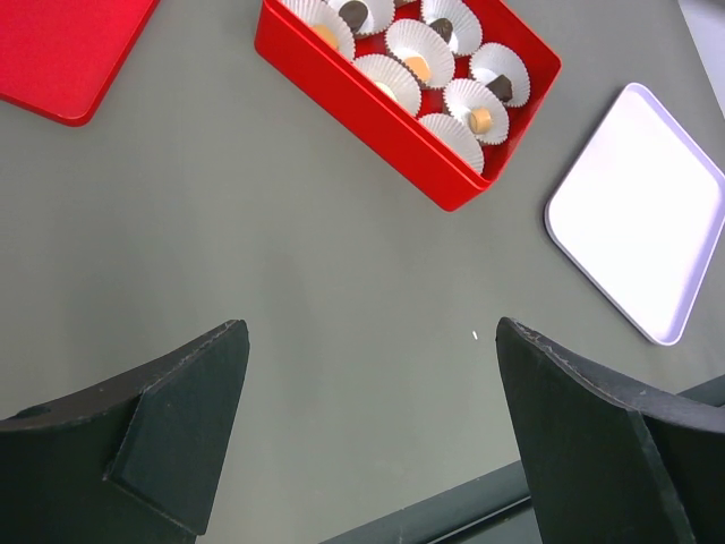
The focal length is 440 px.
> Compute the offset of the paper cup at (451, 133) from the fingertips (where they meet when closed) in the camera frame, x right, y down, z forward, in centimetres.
(7.9, -15.3, 27.5)
